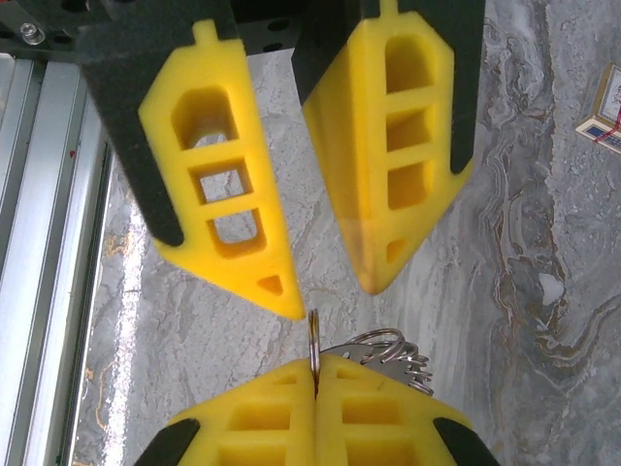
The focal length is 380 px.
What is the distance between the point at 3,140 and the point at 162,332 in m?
0.159

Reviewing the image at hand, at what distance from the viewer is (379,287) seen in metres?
0.093

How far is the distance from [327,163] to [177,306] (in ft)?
0.510

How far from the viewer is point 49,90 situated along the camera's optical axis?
0.250 meters

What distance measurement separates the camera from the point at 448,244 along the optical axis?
25.4 cm

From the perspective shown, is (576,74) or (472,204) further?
(576,74)

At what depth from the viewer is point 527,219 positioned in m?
0.267

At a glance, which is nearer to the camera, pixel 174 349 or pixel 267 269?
pixel 267 269

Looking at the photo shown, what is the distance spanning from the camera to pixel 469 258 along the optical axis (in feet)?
0.832

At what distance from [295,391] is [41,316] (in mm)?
206

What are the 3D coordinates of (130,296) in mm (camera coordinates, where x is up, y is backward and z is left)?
(-37, -220, 106)

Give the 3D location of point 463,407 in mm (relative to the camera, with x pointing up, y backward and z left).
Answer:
(-105, -227, -91)

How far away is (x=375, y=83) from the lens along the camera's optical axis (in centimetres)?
7.2

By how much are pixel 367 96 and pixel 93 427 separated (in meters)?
0.222

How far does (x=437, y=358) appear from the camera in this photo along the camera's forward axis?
233 millimetres

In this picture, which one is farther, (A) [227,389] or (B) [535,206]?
(B) [535,206]

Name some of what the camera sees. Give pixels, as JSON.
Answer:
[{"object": "keyring", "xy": [313, 335]}]

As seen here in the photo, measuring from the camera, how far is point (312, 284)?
236mm
